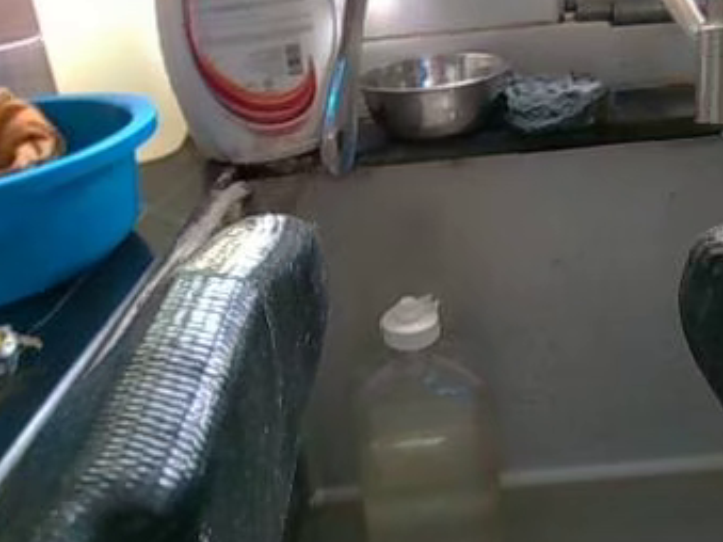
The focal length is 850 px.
Judging by the image, how wide do you think the shiny bowl @ [429, 97] is?
=> 7.6 centimetres
